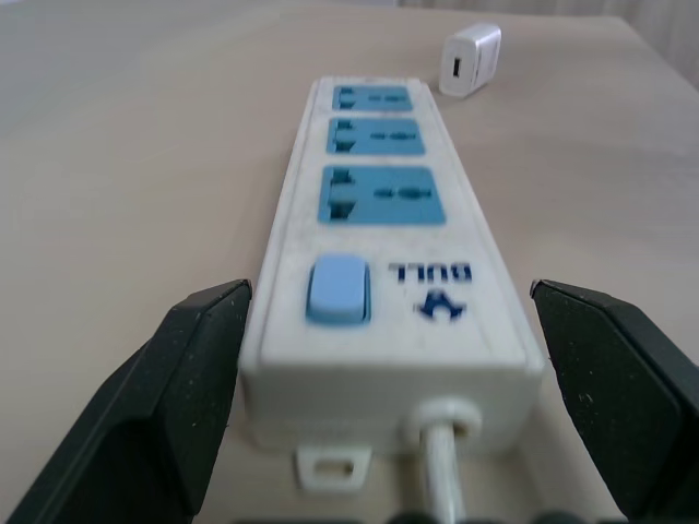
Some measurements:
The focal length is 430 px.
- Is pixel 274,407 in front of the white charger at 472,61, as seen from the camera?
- yes
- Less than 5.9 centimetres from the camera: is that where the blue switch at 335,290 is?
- no
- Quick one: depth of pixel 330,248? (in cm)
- About 10.9 centimetres from the camera.
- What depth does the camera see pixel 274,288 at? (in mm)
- Somewhere near 99 millimetres.
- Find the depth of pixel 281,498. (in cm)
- Somewhere near 9.7 centimetres.
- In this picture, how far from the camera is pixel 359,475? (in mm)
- Looks like 97 millimetres.
